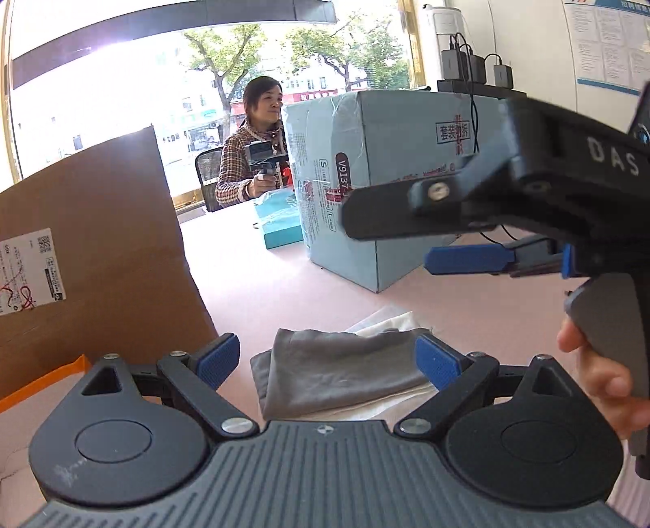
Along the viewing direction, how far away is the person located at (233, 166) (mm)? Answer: 1119
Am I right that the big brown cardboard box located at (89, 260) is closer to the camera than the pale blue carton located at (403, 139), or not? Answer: Yes
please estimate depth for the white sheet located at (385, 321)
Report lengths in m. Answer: 0.355
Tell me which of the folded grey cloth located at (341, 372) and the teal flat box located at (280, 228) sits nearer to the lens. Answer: folded grey cloth
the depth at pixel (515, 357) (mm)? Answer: 285
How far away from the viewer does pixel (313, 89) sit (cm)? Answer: 357.3
